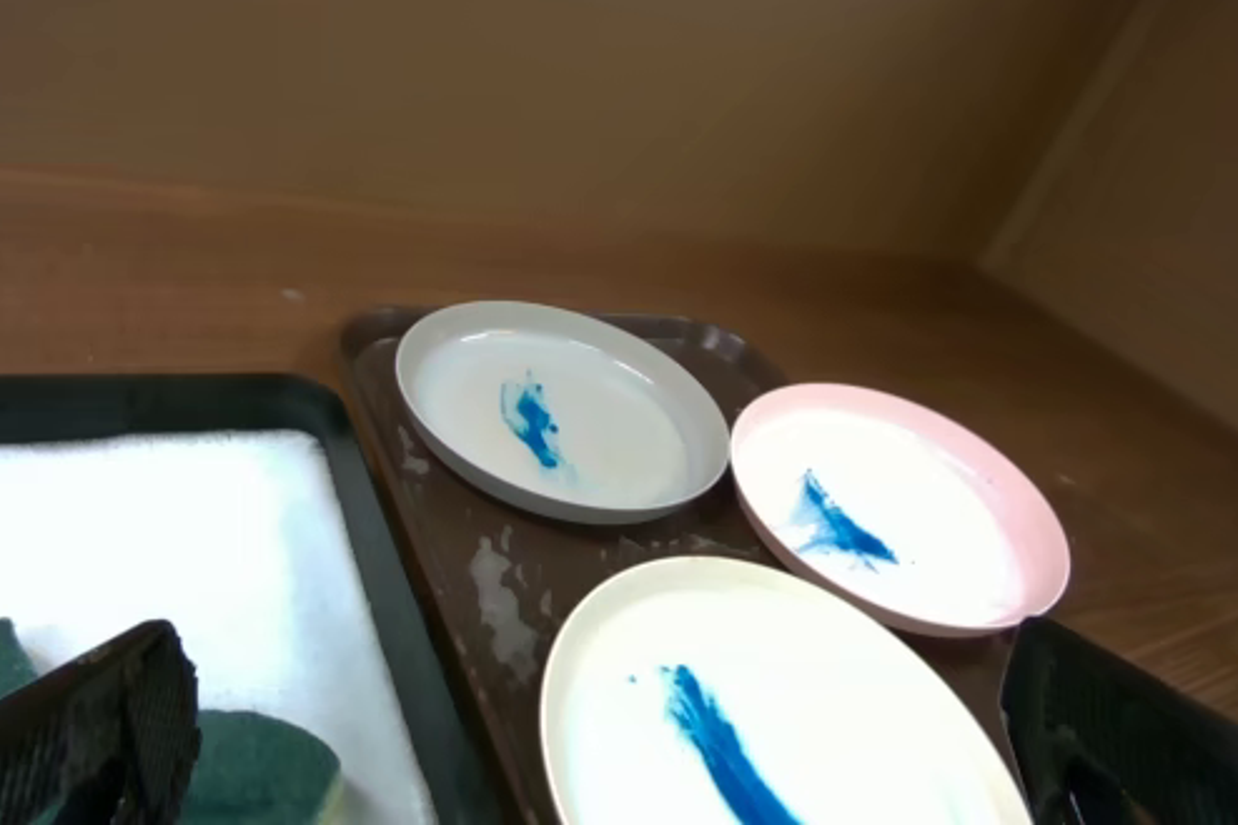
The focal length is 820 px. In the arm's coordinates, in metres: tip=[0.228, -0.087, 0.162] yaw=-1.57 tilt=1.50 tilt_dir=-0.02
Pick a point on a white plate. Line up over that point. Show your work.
White plate: at (858, 748)
Where the gripper would land: below the picture
Offset right in the picture: about 0.158 m
Offset up in the picture: about 0.133 m
Picture right, in the arm's axes = (cos(yaw), sin(yaw)) = (cos(-1.57), sin(-1.57)) = (0.001, -1.000)
Picture up, in the arm's axes = (-sin(yaw), cos(yaw)) = (1.000, 0.001)
Move = offset right * picture right + offset up * picture up = 0.158 * (0.001, -1.000) + 0.133 * (1.000, 0.001) = (0.133, -0.158) m
Goal = tip + move = (0.228, -0.087) + (0.133, -0.158) = (0.361, -0.245) m
Length of the move = sqrt(0.133^2 + (-0.158)^2) = 0.207 m
Lined up before moving (within 0.02 m)? 0.207 >= 0.02, so no
